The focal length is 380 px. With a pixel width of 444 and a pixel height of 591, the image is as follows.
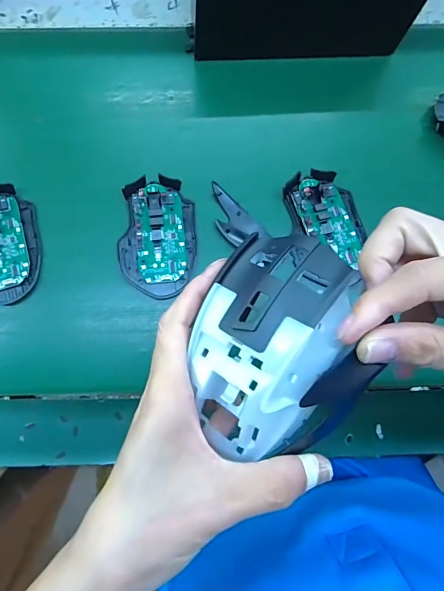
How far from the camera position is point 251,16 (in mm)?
376

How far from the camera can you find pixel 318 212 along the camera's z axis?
1.211 feet

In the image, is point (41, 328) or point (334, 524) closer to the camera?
point (334, 524)

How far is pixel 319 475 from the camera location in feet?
0.598

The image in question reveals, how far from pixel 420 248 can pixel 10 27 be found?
0.488 meters

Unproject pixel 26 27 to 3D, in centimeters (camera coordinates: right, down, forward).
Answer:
(-22.6, -31.0, 39.1)

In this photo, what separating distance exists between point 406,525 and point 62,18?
56.5cm

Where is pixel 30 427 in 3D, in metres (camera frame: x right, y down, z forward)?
(-0.163, 0.110, 0.326)

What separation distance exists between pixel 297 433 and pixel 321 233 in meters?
0.221

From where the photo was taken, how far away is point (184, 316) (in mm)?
196

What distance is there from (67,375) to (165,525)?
21.1 centimetres

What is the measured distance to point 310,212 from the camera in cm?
36.8

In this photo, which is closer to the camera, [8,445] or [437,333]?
[437,333]

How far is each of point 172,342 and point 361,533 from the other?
0.563 feet

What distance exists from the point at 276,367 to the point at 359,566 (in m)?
0.141

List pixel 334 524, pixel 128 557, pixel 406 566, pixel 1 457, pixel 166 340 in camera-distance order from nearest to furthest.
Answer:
1. pixel 128 557
2. pixel 166 340
3. pixel 406 566
4. pixel 334 524
5. pixel 1 457

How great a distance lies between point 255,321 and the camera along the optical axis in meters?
0.178

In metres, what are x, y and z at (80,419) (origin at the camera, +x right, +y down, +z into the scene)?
(-0.123, 0.104, 0.333)

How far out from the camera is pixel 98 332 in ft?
1.176

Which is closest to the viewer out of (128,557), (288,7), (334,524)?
(128,557)

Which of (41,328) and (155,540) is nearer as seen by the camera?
(155,540)

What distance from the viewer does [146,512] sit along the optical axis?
0.164m

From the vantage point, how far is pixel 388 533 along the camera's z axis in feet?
0.830
